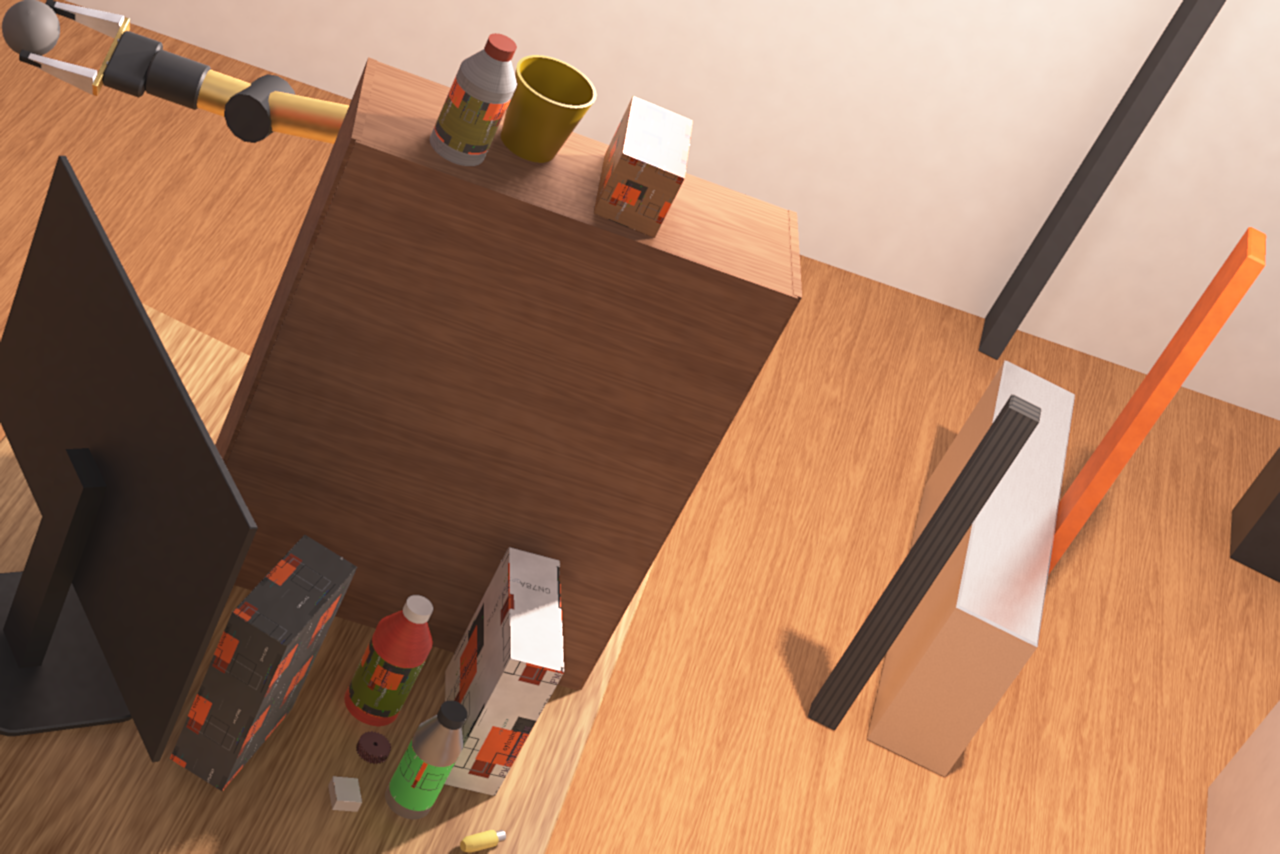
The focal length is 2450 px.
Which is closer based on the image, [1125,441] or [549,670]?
[549,670]

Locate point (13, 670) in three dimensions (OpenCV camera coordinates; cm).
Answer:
(-66.0, 25.6, 257.9)

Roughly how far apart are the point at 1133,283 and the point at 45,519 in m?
3.54

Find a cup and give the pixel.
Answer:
[545, 107]

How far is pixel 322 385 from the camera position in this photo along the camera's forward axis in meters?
2.63

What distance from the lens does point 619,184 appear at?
2493 mm

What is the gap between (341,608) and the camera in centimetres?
283.7

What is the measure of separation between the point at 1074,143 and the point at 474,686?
3.00 metres

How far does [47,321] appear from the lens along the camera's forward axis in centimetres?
254.5

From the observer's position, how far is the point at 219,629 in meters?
2.76

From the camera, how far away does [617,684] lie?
13.833 ft

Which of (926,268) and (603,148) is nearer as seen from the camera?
(603,148)

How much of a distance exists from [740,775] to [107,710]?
5.795 feet

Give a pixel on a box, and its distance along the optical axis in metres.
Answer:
(506, 668), 2.603 metres

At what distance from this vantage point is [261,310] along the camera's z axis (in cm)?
459.5

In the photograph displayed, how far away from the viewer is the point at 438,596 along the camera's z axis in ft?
9.26

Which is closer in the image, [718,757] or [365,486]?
[365,486]

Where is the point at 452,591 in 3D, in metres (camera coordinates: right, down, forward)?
(-0.216, 0.189, 2.817)

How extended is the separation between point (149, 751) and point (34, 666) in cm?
26.3
